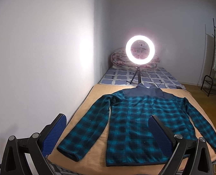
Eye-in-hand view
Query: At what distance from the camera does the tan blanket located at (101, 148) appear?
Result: That's 365 mm.
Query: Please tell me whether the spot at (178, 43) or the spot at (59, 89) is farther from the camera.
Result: The spot at (178, 43) is further.
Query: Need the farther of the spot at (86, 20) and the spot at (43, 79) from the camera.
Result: The spot at (86, 20).
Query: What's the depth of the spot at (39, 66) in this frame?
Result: That's 289 mm.
